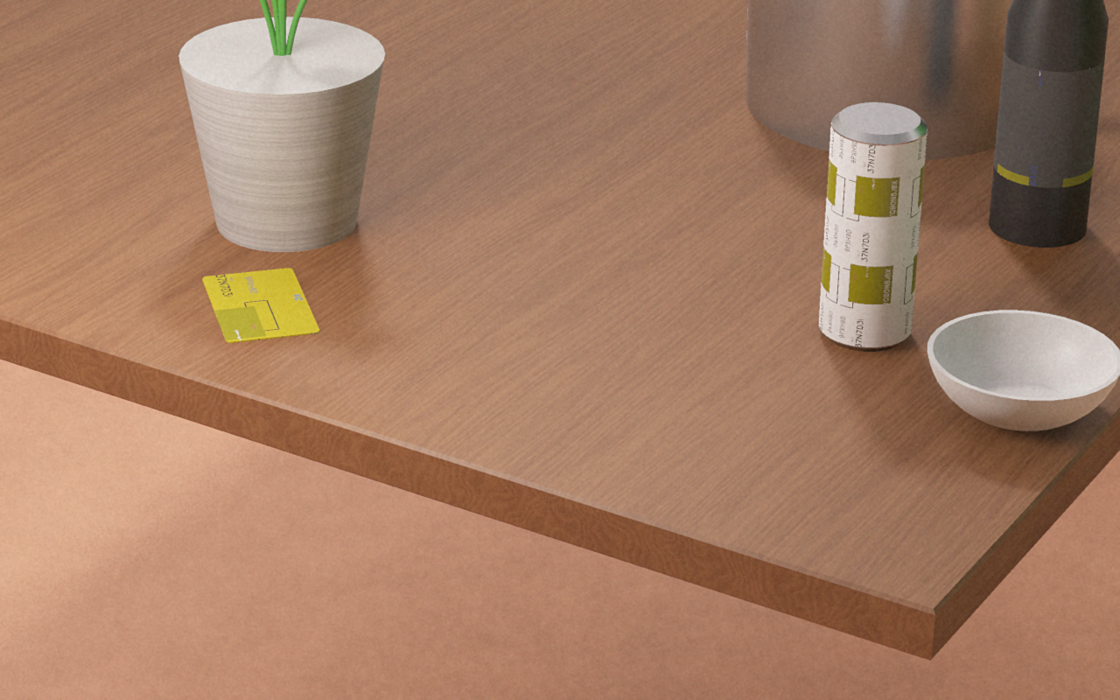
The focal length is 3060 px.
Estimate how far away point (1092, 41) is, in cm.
180.2
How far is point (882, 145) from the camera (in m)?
1.669
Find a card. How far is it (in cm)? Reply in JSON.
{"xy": [260, 305], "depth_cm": 177.0}
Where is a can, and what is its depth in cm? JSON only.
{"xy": [871, 226], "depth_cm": 169.2}
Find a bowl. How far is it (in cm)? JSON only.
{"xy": [1023, 367], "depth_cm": 170.0}
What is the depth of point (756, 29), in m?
2.002
